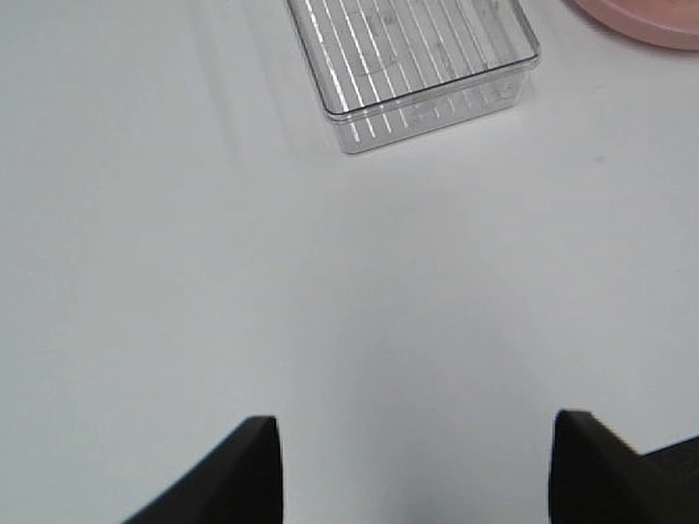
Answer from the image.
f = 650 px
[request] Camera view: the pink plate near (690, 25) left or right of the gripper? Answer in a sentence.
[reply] To reach the pink plate near (690, 25), the hand has to go right.
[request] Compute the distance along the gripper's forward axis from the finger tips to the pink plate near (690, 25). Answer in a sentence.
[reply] Moving straight along its axis, the tool tip reaches the level of the pink plate near (690, 25) after 0.367 m.
